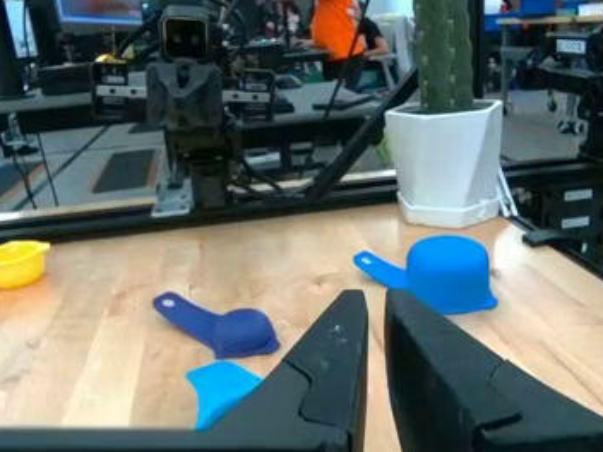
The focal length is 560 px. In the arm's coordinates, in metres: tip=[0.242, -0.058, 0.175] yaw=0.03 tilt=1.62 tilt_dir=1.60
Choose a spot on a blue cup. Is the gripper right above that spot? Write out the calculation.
Blue cup: pixel (447, 274)
Where the gripper would land: below the image
Error right in the image ≈ 0.082 m
Error up in the image ≈ 0.341 m
Image right, in the arm's axes = (cos(yaw), sin(yaw)) = (cos(0.03), sin(0.03)) = (1.000, 0.030)
Image up, in the arm's axes = (-sin(yaw), cos(yaw)) = (-0.030, 1.000)
Move = error right * image right + error up * image up = 0.082 * (1.000, 0.030) + 0.341 * (-0.030, 1.000) = (0.072, 0.343) m
New position = tip + move = (0.242, -0.058) + (0.072, 0.343) = (0.314, 0.285) m
Length of the move = sqrt(0.072^2 + 0.343^2) = 0.350 m
Lined up (within 0.02 m)? 0.350 >= 0.02, so no
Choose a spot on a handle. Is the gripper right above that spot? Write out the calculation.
Handle: pixel (372, 264)
Where the gripper would land: below the image
Error right in the image ≈ 0.024 m
Error up in the image ≈ 0.422 m
Image right, in the arm's axes = (cos(yaw), sin(yaw)) = (cos(0.03), sin(0.03)) = (1.000, 0.030)
Image up, in the arm's axes = (-sin(yaw), cos(yaw)) = (-0.030, 1.000)
Move = error right * image right + error up * image up = 0.024 * (1.000, 0.030) + 0.422 * (-0.030, 1.000) = (0.011, 0.423) m
New position = tip + move = (0.242, -0.058) + (0.011, 0.423) = (0.253, 0.365) m
Length of the move = sqrt(0.011^2 + 0.423^2) = 0.423 m
Lined up (within 0.02 m)? 0.423 >= 0.02, so no
